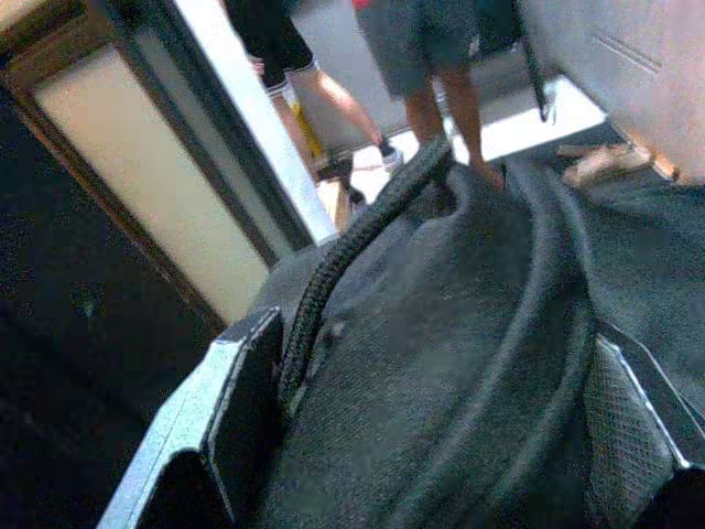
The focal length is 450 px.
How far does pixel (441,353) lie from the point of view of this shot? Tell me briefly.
Pixel (441,353) appears at a camera distance of 8.1 centimeters.
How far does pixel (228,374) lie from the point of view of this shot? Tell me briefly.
Pixel (228,374) appears at a camera distance of 7.9 centimeters.
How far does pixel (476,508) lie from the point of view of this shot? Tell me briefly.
Pixel (476,508) appears at a camera distance of 7.2 centimeters.
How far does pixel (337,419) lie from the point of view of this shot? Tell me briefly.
Pixel (337,419) appears at a camera distance of 8.1 centimeters.
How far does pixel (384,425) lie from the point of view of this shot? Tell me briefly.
Pixel (384,425) appears at a camera distance of 7.7 centimeters.
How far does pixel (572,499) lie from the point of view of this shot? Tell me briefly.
Pixel (572,499) appears at a camera distance of 7.9 centimeters.
